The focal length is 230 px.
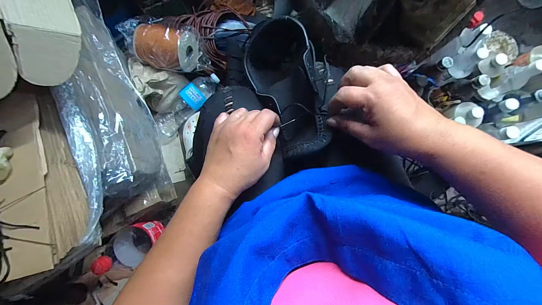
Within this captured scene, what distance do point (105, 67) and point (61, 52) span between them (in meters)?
0.236

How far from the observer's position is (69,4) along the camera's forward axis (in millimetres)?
299

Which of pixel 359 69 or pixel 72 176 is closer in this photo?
pixel 359 69

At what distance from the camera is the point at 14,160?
303mm

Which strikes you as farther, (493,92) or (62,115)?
(493,92)

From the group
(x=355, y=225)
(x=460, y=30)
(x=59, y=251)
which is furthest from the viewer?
(x=460, y=30)

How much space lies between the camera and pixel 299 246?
7.17 inches

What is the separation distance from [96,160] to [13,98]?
11.6cm

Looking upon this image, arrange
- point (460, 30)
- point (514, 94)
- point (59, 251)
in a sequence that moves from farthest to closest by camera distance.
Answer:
point (514, 94), point (460, 30), point (59, 251)

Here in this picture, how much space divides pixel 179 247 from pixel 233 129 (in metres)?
0.145

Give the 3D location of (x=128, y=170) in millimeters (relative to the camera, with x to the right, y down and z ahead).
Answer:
(-235, 29, 383)

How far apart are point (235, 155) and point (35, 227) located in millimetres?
267

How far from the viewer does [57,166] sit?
324mm

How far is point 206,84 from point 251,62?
1.284 feet

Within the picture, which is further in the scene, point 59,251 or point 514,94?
point 514,94

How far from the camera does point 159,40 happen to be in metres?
0.614

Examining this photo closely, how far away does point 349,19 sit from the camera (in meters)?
0.438

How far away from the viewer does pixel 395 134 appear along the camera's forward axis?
0.245 meters

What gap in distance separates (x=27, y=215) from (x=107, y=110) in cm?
18.6

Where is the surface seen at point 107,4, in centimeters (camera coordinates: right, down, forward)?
(-45.5, -41.4, 65.1)

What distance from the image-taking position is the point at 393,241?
0.463 ft

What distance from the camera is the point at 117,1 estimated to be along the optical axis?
2.201ft

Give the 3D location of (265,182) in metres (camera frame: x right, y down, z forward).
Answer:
(-0.008, 0.041, 0.321)
